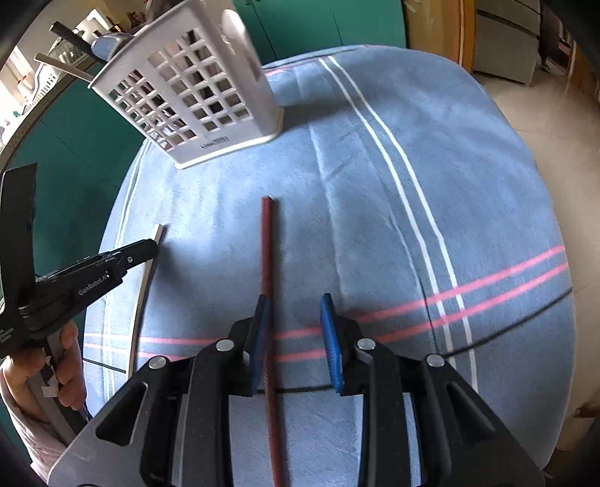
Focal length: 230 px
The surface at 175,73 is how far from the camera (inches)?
5.0 inches, roughly.
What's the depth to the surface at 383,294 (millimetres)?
I'd estimate 127 millimetres.
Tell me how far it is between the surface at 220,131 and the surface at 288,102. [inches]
That's roughly 3.5 inches.
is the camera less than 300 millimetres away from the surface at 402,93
Yep
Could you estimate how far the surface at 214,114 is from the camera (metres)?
Close to 0.175 metres.
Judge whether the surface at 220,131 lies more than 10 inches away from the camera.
Nope
